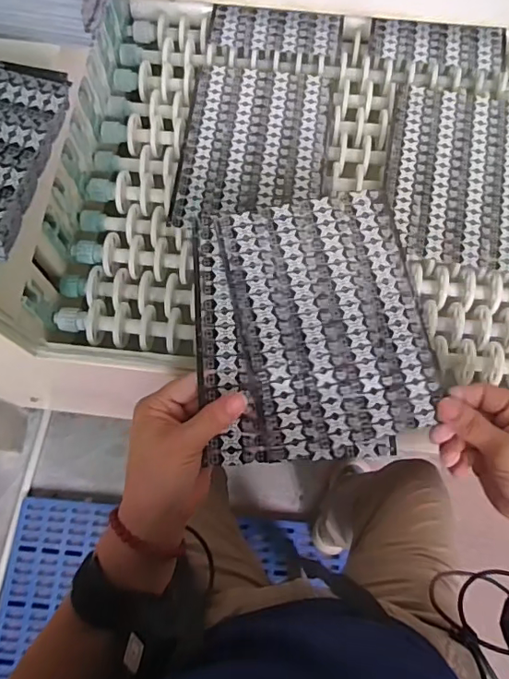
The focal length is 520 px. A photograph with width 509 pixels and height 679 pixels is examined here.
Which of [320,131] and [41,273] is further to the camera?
[320,131]

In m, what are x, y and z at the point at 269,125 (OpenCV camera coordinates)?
(0.015, -0.215, 0.528)

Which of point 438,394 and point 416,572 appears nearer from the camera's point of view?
point 438,394

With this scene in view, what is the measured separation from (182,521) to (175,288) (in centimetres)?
21.0

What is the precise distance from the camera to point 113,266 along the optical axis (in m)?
0.505

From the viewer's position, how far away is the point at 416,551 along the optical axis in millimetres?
650

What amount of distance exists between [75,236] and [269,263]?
219 millimetres

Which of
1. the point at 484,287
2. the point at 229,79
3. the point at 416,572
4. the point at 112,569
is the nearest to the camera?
the point at 112,569

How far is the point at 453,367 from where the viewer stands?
0.488m

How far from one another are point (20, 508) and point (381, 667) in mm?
1169

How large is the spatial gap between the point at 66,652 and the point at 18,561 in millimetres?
1007

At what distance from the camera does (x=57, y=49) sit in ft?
1.458

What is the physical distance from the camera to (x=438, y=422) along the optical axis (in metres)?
0.388

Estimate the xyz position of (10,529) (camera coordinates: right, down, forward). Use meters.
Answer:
(-0.593, 0.461, 1.274)

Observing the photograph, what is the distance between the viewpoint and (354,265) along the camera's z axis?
0.416 m

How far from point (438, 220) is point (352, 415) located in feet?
0.731

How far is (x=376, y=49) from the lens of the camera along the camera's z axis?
0.563m

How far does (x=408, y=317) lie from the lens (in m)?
0.406

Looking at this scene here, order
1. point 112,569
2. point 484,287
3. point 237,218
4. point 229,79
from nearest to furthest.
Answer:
point 112,569 → point 237,218 → point 484,287 → point 229,79

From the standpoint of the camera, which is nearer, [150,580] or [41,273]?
[150,580]

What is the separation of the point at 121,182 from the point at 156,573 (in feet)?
1.169

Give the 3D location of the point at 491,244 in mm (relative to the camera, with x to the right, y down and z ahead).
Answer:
(220, -88, 485)

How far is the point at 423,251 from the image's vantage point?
0.486 m
